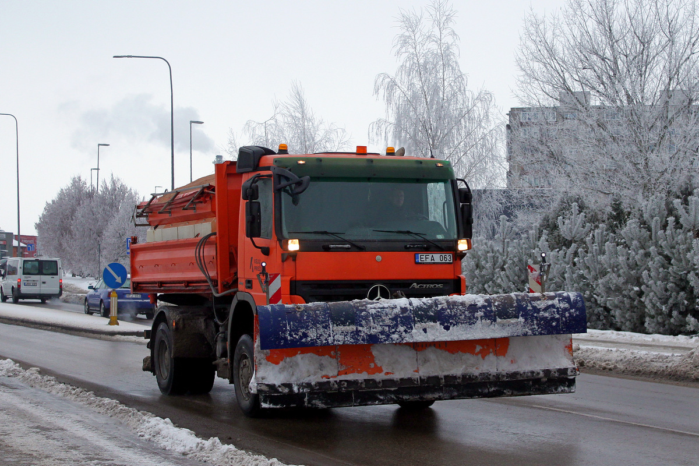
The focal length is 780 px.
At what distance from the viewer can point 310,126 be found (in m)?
36.4

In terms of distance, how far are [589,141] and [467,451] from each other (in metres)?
15.4

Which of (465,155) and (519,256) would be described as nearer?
(519,256)

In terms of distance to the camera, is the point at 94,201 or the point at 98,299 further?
the point at 94,201

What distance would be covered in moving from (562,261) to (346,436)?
11874 mm

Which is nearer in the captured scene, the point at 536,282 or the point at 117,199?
the point at 536,282

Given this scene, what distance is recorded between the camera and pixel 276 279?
7113 mm

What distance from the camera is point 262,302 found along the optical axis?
725cm

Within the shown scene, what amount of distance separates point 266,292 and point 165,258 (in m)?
3.44

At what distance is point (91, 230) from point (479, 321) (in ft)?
208

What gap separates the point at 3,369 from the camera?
455 inches

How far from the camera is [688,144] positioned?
1864 centimetres

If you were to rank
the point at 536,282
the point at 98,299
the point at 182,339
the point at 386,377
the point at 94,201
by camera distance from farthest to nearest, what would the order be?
the point at 94,201 > the point at 98,299 > the point at 536,282 > the point at 182,339 > the point at 386,377

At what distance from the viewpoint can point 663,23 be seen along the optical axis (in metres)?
20.3

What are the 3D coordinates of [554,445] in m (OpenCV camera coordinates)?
(1.70, 1.76, 6.43)

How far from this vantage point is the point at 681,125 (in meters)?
18.9

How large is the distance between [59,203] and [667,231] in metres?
66.0

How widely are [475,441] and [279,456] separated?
171cm

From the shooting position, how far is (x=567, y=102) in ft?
69.7

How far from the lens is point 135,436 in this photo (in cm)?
708

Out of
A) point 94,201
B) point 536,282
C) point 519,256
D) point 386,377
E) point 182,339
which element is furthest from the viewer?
point 94,201

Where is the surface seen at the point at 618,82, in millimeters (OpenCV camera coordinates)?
(7007, -3916, 20188)

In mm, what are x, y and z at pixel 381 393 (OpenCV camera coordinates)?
(281, 1394, 6742)
